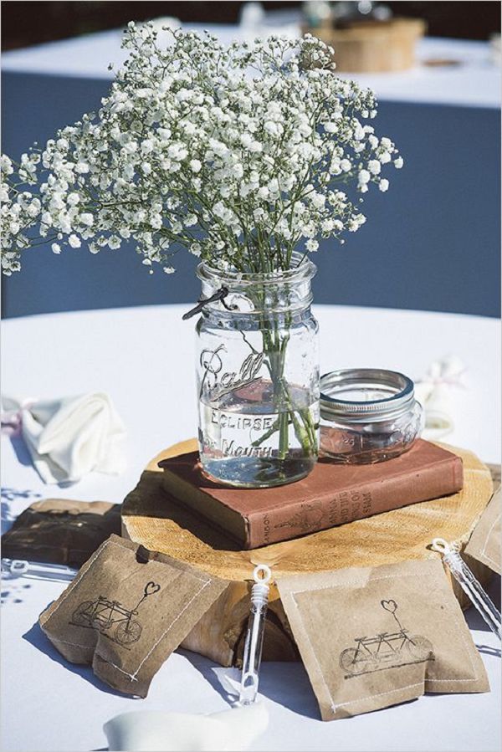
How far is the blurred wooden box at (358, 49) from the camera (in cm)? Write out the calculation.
Opposite edges: (308, 33), (422, 21)
Real size ≈ 23.7 cm
Apparent size = √((422 − 308)² + (33 − 21)²) = 115 px
Focal length ≈ 1800 px
Distance = focal length × real size ÷ apparent size = 1800 × 23.7 ÷ 115 = 371.0 cm
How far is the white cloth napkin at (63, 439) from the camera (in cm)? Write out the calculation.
Opposite edges: (2, 431), (123, 431)
Real size ≈ 11.1 cm
Apparent size = 123 − 2 = 121 px
Distance = focal length × real size ÷ apparent size = 1800 × 11.1 ÷ 121 = 165.1 cm
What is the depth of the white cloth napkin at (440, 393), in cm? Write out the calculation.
Opposite edges: (449, 356), (427, 439)
Real size ≈ 8.2 cm
Apparent size = √((449 − 427)² + (439 − 356)²) = 86 px
Distance = focal length × real size ÷ apparent size = 1800 × 8.2 ÷ 86 = 171.6 cm
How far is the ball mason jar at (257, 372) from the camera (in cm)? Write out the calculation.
Opposite edges: (257, 274), (257, 488)
Real size ≈ 16.5 cm
Apparent size = 488 − 274 = 214 px
Distance = focal length × real size ÷ apparent size = 1800 × 16.5 ÷ 214 = 138.8 cm
